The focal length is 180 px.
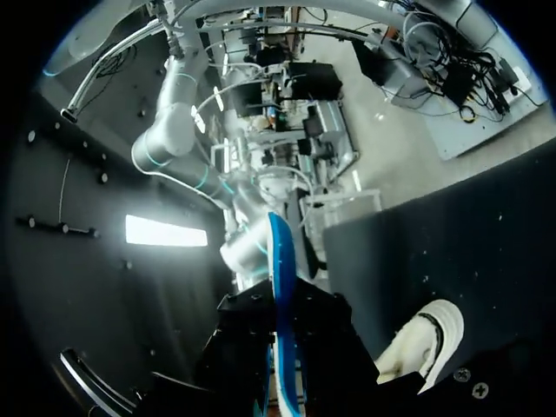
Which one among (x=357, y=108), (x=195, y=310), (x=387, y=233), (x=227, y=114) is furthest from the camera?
(x=227, y=114)

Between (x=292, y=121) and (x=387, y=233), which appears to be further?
(x=292, y=121)

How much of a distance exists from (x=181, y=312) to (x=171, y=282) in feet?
2.194

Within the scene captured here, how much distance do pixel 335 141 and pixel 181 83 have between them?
180.1cm

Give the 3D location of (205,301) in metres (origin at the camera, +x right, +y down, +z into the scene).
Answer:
(-1.918, 2.163, 3.891)

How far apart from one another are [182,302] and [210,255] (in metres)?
1.712

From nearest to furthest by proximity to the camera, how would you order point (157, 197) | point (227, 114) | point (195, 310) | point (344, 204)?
point (344, 204)
point (157, 197)
point (195, 310)
point (227, 114)

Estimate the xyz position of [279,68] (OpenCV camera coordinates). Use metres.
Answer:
(-0.085, -3.334, 3.244)

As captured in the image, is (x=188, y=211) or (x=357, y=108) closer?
(x=357, y=108)

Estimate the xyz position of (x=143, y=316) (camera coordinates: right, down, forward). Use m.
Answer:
(-2.201, 1.630, 1.924)

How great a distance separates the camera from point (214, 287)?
14.784ft

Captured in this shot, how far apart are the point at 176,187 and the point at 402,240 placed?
398.8cm

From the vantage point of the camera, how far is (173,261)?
3.078 metres

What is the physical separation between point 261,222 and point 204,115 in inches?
206.34

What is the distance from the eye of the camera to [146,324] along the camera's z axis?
75.26 inches

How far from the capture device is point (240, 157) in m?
1.751

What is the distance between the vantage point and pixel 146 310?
203.0cm

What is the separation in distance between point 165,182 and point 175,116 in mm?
3346

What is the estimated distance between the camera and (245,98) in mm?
1795

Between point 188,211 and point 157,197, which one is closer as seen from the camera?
point 157,197

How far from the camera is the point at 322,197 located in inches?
55.11

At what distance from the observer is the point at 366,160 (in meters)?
1.515

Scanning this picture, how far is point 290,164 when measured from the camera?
3.944 metres
